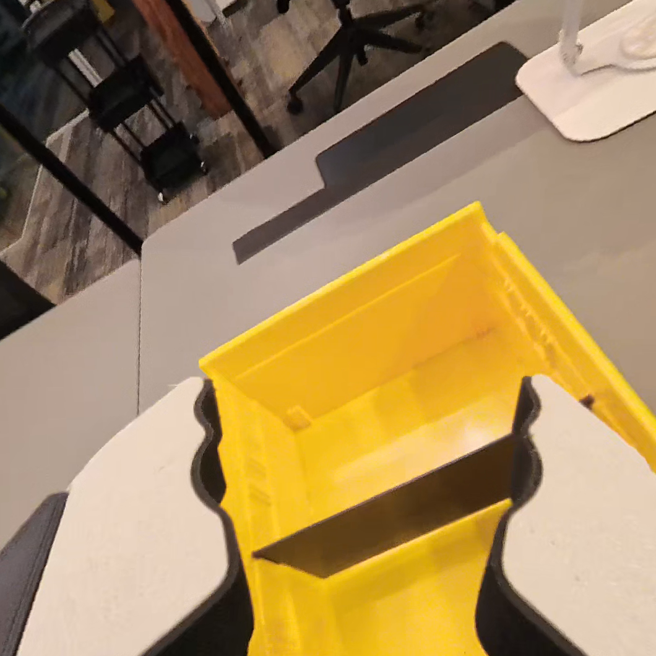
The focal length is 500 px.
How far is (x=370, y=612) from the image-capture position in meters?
0.284

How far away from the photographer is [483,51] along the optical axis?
0.635m

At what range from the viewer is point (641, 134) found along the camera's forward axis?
43.2 cm

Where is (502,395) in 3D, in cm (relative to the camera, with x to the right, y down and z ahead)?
(12.6, 5.1, 33.6)

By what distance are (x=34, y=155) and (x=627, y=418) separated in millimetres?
1856

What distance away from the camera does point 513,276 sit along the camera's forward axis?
288 mm

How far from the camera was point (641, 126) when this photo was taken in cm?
43.8

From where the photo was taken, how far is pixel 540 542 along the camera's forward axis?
70 mm

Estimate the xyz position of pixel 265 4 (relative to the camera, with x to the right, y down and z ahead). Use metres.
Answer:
(-0.339, -1.946, 3.611)

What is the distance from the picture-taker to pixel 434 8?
2433 mm

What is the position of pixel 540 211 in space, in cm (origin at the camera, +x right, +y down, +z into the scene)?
(18.5, -9.1, 43.3)

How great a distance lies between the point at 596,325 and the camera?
34.0cm

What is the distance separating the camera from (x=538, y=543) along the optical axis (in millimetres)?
70
